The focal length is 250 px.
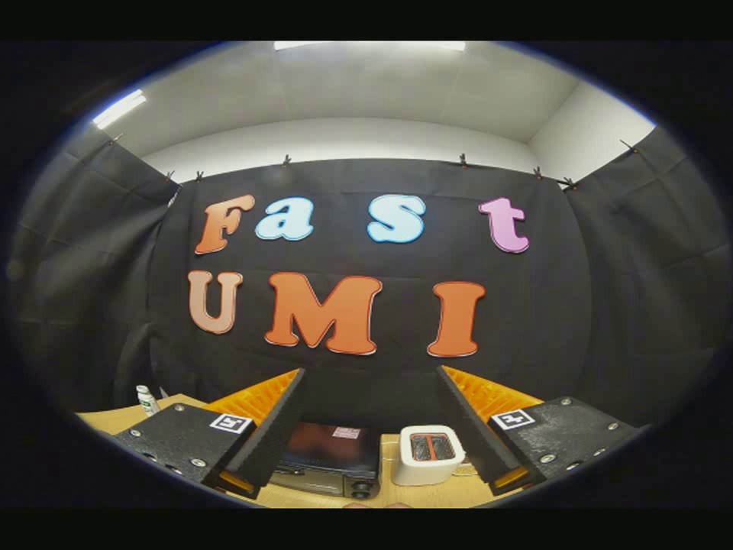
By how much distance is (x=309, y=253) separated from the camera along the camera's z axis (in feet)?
2.84

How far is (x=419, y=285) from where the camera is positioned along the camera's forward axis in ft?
2.60

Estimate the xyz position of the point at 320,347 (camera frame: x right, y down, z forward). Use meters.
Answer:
(-0.154, 0.276, 0.787)

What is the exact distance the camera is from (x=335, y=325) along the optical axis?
795 mm

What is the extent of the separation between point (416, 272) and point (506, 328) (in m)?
0.38

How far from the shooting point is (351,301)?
0.81m

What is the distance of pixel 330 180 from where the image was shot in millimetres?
925

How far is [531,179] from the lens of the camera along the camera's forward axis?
86.5 cm

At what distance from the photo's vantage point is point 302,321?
2.657 ft

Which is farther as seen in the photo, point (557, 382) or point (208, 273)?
point (208, 273)

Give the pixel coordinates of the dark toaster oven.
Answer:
(328,458)

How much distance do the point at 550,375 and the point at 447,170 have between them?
1.01 metres

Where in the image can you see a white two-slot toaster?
(429, 456)

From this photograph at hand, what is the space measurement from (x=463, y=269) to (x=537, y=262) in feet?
1.03

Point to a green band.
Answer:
[147, 399]

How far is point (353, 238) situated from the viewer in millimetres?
854

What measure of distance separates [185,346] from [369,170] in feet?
3.90

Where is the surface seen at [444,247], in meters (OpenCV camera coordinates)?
(0.264, -0.110, 0.814)

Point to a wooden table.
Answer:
[121, 418]
